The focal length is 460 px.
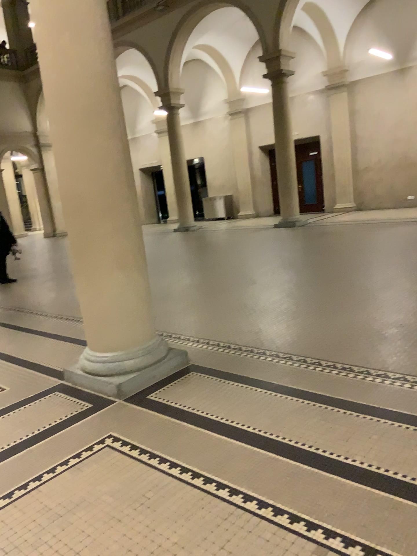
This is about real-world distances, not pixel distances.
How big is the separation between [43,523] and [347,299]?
374 cm

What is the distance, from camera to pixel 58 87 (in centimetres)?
312

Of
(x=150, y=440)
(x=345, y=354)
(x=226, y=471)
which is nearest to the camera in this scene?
(x=226, y=471)

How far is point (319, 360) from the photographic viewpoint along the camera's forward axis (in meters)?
3.53

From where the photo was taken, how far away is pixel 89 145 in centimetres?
317

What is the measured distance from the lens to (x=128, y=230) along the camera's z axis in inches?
132

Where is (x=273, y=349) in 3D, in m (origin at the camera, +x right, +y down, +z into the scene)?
(0.55, 0.65, 3.85)

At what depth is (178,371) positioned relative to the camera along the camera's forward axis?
11.9ft

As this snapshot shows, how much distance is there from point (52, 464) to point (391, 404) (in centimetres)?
196

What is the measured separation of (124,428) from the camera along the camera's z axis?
111 inches

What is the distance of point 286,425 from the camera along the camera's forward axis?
2637mm

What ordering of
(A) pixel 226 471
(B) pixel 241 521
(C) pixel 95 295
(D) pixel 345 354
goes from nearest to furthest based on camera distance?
(B) pixel 241 521, (A) pixel 226 471, (C) pixel 95 295, (D) pixel 345 354

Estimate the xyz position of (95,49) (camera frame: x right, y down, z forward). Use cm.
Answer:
(-75, -149, 310)

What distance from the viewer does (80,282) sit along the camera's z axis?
3371 mm

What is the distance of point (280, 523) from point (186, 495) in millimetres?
464

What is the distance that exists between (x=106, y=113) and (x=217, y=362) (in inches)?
81.4

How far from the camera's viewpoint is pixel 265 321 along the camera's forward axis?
15.1 ft

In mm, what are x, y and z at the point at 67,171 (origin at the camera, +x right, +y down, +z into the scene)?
(-980, -701, 3232)

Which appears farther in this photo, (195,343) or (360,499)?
(195,343)

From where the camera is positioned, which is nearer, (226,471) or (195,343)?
(226,471)

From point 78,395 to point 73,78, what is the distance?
87.0 inches

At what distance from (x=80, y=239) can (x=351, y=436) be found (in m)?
2.18
